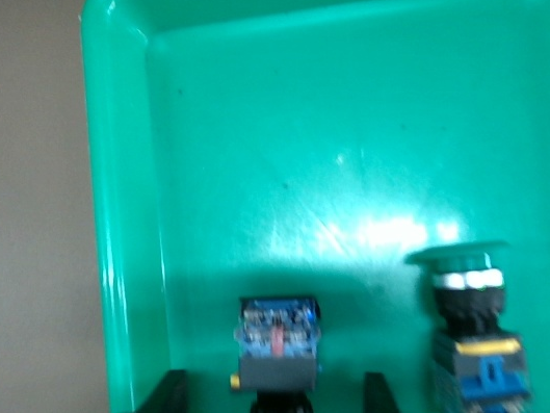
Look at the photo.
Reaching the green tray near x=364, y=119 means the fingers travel 1.6 inches right, 4.6 inches up and 2.2 inches forward.
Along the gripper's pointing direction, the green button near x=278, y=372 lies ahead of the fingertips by 0.4 inches.
